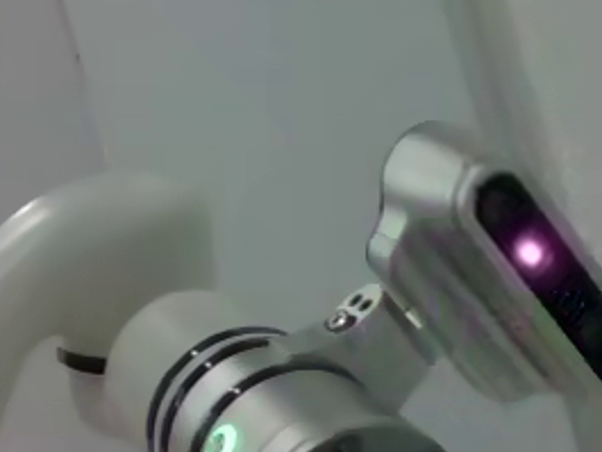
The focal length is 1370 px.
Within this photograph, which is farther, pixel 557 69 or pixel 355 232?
pixel 355 232

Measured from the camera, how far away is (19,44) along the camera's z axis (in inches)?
55.58

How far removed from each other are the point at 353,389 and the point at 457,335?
36mm

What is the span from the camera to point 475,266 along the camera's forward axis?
356mm

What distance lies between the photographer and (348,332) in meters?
0.367

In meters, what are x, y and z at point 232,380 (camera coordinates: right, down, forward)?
(-0.018, 0.040, 0.362)

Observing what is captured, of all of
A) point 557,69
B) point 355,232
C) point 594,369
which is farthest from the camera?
point 355,232

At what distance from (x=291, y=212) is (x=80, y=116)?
0.766ft

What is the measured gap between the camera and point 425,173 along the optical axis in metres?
0.361

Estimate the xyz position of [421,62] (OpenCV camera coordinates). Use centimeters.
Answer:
(11.6, -15.9, 133.2)

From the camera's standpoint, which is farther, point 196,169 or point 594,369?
point 196,169

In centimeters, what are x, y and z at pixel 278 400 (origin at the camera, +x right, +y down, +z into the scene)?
(-0.6, 4.4, 34.9)

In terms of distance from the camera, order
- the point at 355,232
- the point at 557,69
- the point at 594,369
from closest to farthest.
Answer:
the point at 594,369 → the point at 557,69 → the point at 355,232

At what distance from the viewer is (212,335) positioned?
0.384m

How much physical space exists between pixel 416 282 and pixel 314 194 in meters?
0.979

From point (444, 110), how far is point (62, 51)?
38.6cm

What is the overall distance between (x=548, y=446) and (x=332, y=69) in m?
0.424

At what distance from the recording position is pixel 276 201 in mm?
1353

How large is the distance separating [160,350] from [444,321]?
0.081 metres

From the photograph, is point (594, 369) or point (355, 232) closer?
point (594, 369)

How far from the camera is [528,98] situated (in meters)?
1.163

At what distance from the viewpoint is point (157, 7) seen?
138.4 cm

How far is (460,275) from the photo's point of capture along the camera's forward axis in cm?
36.4
